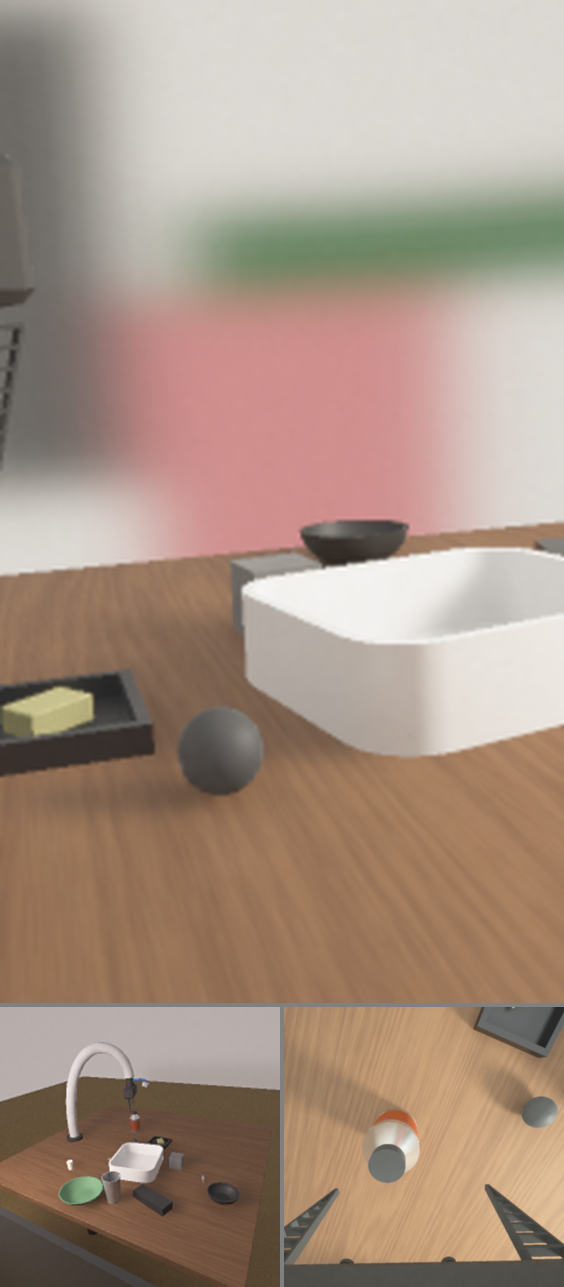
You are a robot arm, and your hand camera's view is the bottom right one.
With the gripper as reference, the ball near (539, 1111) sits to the right.
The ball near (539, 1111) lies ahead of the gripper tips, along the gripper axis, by 11 centimetres.
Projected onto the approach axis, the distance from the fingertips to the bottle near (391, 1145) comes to 3 centimetres.
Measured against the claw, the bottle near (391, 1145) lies left.
